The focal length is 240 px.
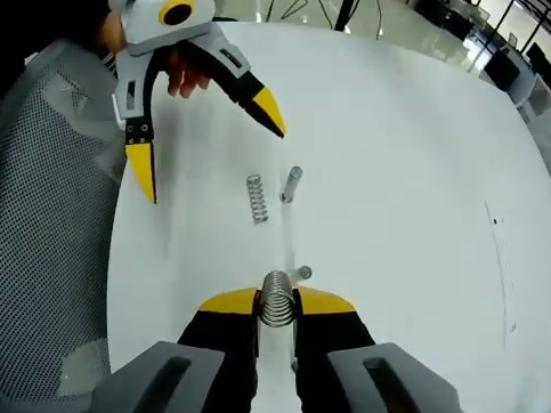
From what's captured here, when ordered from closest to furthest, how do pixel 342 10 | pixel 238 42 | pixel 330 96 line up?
pixel 330 96 → pixel 238 42 → pixel 342 10

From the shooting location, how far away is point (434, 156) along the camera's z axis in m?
0.33

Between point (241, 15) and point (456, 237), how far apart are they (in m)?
2.45

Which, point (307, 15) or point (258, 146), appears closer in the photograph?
point (258, 146)

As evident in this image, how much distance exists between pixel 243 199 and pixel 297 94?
0.634 feet

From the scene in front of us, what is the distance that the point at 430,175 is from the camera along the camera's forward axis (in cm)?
31.6

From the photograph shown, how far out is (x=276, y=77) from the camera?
35.2cm

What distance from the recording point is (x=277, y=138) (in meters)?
0.30

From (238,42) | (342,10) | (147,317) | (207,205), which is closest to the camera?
(147,317)

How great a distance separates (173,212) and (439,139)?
44.0 cm

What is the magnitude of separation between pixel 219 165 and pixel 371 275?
0.21m

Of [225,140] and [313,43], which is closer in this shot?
[225,140]

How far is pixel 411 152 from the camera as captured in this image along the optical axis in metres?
0.33

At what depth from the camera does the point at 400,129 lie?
13.53 inches

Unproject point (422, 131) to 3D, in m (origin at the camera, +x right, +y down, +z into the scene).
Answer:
(0.259, -0.124, 0.351)

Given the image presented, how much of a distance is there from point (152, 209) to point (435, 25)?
510.8cm

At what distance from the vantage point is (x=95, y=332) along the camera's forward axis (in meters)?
0.19

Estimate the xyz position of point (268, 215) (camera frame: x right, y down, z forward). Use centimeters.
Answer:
(-0.7, 0.9, 26.1)

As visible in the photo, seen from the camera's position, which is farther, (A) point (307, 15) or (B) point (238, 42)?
(A) point (307, 15)

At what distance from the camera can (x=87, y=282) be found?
203mm

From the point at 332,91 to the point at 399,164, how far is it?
0.16 m

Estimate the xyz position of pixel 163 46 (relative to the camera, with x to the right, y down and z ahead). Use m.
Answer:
(-0.096, -0.135, 0.157)

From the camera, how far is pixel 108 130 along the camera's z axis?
0.25 meters
